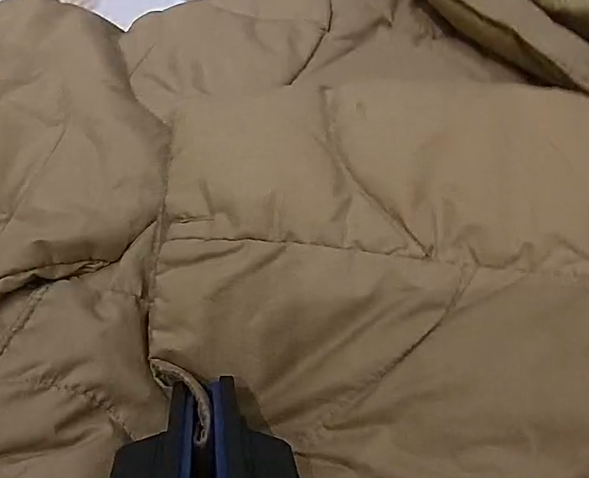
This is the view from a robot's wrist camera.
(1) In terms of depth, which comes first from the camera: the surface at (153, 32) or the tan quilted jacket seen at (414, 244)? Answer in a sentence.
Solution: Depth-wise, of the surface at (153, 32) and the tan quilted jacket seen at (414, 244), the nearer is the tan quilted jacket seen at (414, 244).
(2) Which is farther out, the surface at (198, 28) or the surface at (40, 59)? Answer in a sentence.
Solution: Of the surface at (198, 28) and the surface at (40, 59), the more remote from the camera is the surface at (198, 28).
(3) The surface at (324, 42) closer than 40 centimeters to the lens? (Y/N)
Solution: Y
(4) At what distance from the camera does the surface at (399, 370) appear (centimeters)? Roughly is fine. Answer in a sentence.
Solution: Measured from the camera, the surface at (399, 370) is 11 centimeters away.
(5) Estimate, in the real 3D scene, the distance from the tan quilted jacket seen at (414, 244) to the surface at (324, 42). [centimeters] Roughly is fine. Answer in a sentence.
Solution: In the real scene, the tan quilted jacket seen at (414, 244) and the surface at (324, 42) are separated by 11 centimeters, point to point.
